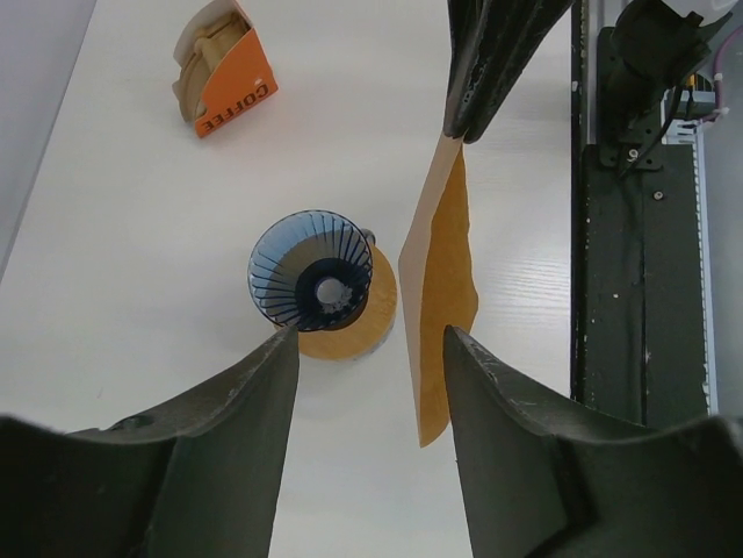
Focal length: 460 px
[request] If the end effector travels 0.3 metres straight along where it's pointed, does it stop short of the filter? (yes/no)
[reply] No.
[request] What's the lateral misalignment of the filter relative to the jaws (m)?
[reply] Best guess: 0.054 metres left.
